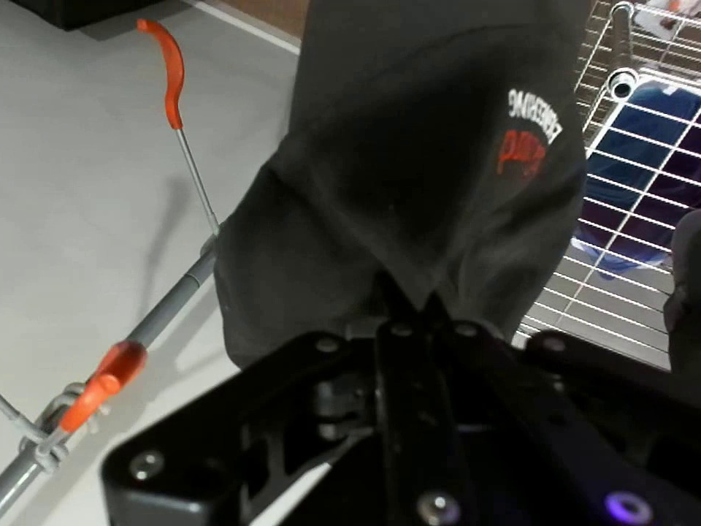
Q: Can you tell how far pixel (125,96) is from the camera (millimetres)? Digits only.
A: 1230
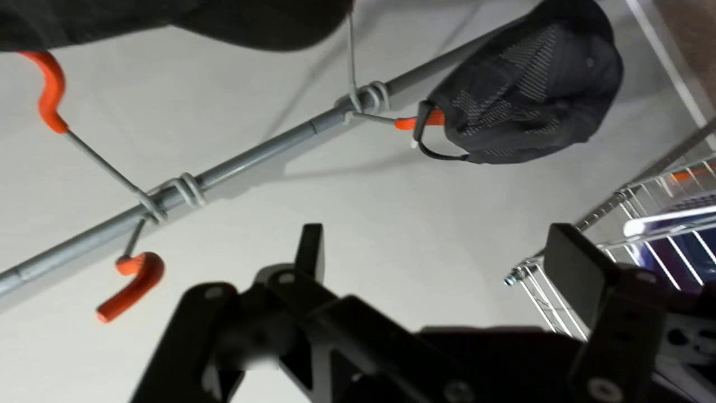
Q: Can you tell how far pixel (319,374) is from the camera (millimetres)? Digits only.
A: 99
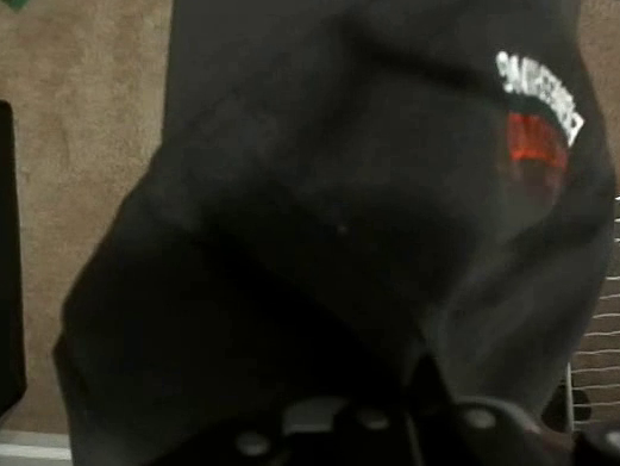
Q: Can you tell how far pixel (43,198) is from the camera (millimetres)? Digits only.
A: 1683
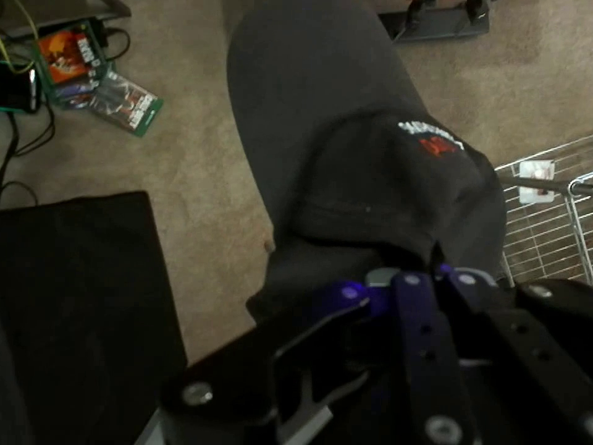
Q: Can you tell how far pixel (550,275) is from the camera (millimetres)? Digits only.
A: 1411
